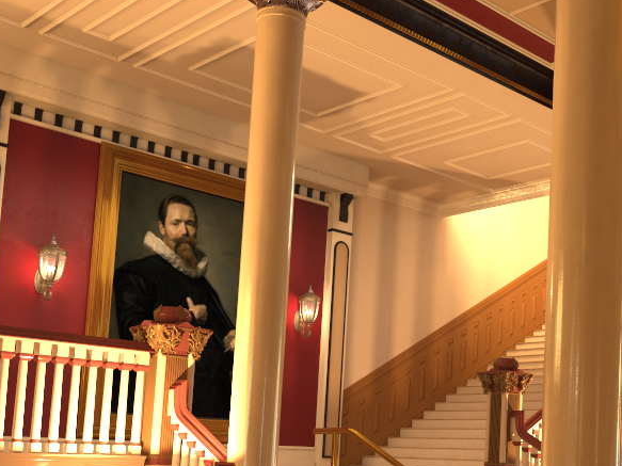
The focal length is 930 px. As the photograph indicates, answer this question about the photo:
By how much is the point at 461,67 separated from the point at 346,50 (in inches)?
49.1

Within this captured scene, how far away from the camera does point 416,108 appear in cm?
1140

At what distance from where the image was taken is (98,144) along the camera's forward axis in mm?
11633

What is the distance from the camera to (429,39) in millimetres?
8785

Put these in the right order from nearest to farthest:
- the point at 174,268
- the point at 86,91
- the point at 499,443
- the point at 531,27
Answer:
the point at 531,27 < the point at 499,443 < the point at 86,91 < the point at 174,268

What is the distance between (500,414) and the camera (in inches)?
397

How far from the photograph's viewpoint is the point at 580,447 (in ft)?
12.2

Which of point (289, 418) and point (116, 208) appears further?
point (289, 418)

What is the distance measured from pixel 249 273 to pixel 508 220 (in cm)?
1065

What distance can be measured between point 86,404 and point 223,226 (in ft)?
18.0

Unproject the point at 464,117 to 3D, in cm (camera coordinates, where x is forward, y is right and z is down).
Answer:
(1158, 187, -142)

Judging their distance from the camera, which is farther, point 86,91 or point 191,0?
point 86,91

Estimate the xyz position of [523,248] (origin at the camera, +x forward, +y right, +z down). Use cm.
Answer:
(1681, 387, 26)

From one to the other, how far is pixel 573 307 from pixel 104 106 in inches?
330

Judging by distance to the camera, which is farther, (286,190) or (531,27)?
(531,27)

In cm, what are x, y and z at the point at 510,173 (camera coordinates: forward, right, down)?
(1352, 288, -88)

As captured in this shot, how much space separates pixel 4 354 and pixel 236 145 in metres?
5.95

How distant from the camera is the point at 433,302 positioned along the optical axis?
596 inches

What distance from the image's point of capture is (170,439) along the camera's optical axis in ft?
24.6

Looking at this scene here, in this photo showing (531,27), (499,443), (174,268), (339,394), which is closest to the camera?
(531,27)

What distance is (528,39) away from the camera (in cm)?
913

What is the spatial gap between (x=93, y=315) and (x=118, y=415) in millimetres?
3969

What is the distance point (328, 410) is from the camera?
42.7 ft
